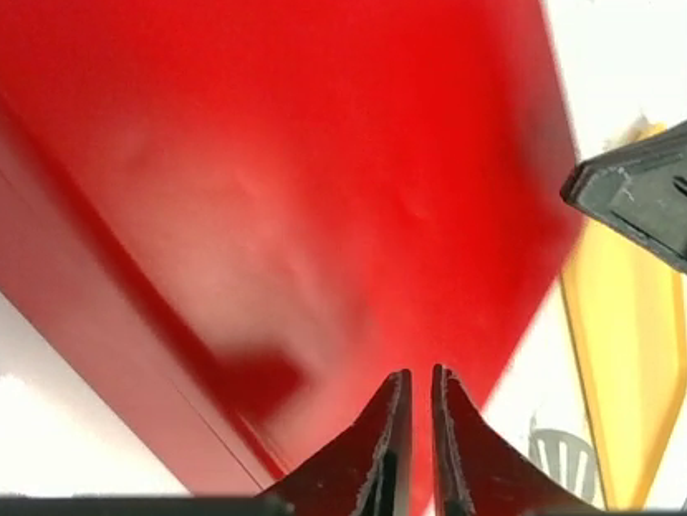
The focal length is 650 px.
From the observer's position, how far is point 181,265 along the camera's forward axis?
0.128 meters

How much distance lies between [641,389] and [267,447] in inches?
19.89

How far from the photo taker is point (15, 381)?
0.562 feet

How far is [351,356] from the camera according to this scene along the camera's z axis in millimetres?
164

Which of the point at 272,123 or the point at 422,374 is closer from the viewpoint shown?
the point at 272,123

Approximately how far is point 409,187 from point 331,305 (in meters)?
0.042

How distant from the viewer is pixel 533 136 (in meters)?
0.228

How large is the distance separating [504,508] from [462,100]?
147mm

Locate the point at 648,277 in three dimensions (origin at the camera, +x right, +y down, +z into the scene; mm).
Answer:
(268, 16, 545)

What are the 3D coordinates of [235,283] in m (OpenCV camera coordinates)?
(-0.022, 0.005, 0.137)

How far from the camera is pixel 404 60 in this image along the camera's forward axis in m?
0.172

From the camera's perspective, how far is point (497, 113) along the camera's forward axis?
0.209 meters

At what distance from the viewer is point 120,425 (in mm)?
193

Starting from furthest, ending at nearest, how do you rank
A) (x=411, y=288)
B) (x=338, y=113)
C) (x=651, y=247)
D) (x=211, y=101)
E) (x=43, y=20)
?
(x=651, y=247) > (x=411, y=288) > (x=338, y=113) > (x=211, y=101) > (x=43, y=20)

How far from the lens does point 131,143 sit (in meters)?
0.120

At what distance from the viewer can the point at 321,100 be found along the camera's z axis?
0.497 ft

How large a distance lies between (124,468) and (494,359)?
120 millimetres

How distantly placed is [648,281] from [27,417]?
51.0 centimetres

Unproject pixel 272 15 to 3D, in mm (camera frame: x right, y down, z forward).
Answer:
(-14, -50, 140)

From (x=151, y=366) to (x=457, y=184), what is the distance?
10.1 centimetres

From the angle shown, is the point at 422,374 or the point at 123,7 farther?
the point at 422,374

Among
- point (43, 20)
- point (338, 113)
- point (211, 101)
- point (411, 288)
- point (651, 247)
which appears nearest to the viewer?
point (43, 20)

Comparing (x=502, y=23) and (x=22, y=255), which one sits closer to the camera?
(x=22, y=255)
